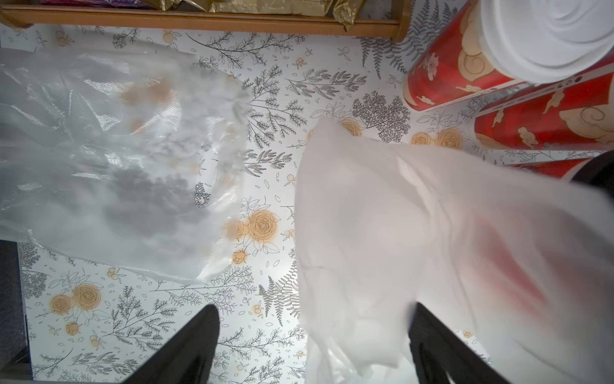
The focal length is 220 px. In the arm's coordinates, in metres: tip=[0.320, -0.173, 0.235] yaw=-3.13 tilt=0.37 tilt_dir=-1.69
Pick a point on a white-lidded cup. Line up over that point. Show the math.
White-lidded cup: pixel (466, 66)
Spot straight below the gripper: (302, 211)
Gap right in the picture ≈ 0.129 m
Gap up in the picture ≈ 0.135 m
Picture right, in the arm's axes = (cos(yaw), sin(yaw)) = (cos(-3.13), sin(-3.13)) = (-1.000, -0.012)
Picture up, in the arm's axes = (-sin(yaw), cos(yaw)) = (0.012, -1.000)
Move = gap right * picture right + gap up * picture up = 0.129 * (-1.000, -0.012) + 0.135 * (0.012, -1.000) = (-0.127, -0.137) m
New position = tip + move = (0.320, -0.173) + (-0.127, -0.137) = (0.193, -0.310) m
Distance to move = sqrt((-0.127)^2 + (-0.137)^2) = 0.187 m
Already lined up (within 0.02 m)? 0.187 >= 0.02, so no
